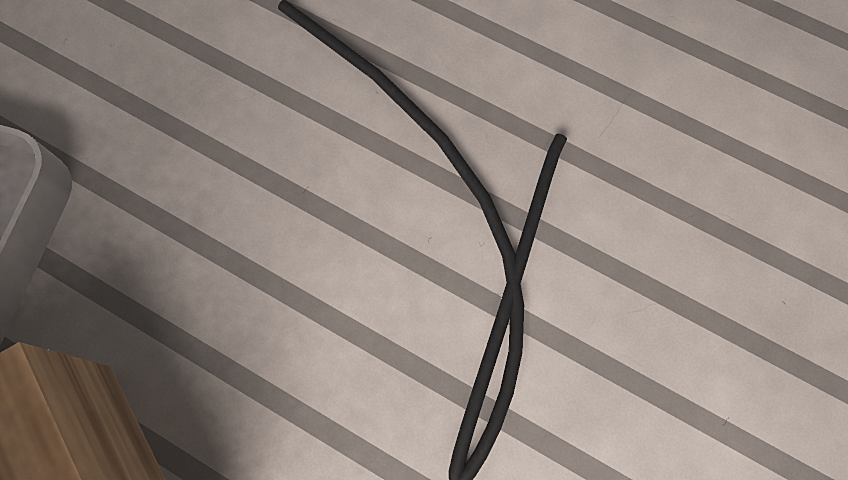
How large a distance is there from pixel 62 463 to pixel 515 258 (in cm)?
16.7

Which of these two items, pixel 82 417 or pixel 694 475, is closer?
pixel 82 417

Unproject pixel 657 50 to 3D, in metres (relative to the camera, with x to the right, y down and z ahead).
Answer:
(0.103, -0.084, 0.301)

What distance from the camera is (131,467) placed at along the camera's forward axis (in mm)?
226

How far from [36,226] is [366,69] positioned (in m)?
0.146

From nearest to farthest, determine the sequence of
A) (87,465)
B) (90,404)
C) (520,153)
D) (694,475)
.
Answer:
1. (87,465)
2. (90,404)
3. (694,475)
4. (520,153)

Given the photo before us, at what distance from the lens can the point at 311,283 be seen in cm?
26.9

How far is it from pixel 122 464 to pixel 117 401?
0.033m

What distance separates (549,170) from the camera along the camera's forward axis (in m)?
0.278

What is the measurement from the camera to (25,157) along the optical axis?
28.2 cm

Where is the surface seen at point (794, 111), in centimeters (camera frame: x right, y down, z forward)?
(15.9, -5.5, 29.2)

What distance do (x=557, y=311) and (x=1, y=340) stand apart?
0.215m

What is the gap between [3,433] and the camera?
0.635 ft

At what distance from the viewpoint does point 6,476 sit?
0.190 meters

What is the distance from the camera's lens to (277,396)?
257 millimetres

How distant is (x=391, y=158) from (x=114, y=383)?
13.8 centimetres

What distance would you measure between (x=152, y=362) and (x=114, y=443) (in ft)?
0.137

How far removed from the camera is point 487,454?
0.246 metres

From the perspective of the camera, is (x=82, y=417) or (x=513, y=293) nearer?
(x=82, y=417)

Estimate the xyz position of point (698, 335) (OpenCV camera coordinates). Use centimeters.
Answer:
(10.6, 3.7, 26.3)

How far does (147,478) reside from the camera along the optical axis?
0.233 meters

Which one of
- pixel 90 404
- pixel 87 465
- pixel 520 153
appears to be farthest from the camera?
pixel 520 153

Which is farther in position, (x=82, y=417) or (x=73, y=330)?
(x=73, y=330)
